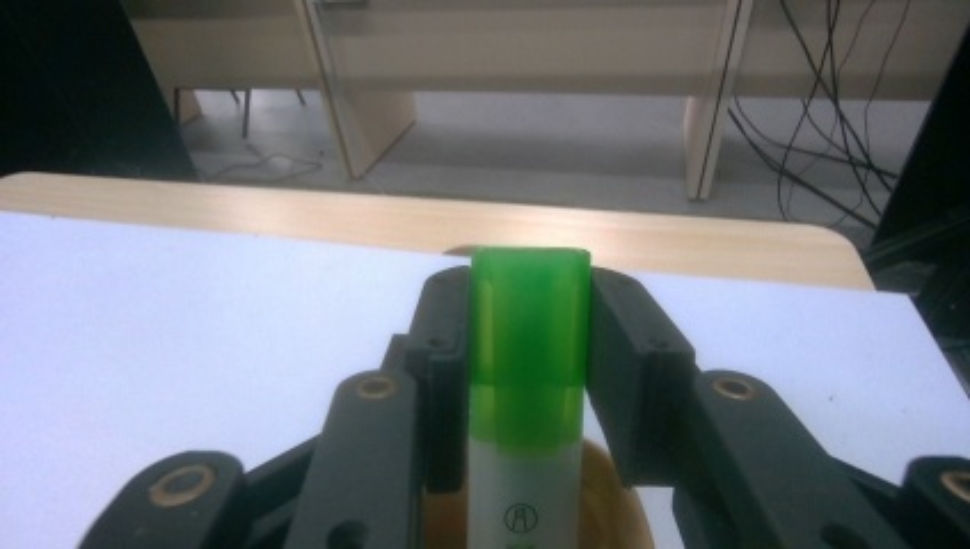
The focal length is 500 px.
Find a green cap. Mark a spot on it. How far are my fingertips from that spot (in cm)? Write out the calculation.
Where the fingertips would meet: pixel (523, 313), depth ≈ 11.2 cm
Green cap: pixel (529, 280), depth ≈ 9.0 cm
Forward = object depth - fingertip depth = 9.0 - 11.2 = -2.2 cm
Right of the fingertips ≈ -0.1 cm
Down from the fingertips ≈ -0.8 cm
Total distance = √(forward² + right² + down²) = √((-2.2)² + (-0.1)² + (-0.8)²) = 2.3 cm
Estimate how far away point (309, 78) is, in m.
1.56
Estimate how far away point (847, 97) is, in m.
1.24
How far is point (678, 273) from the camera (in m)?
0.32
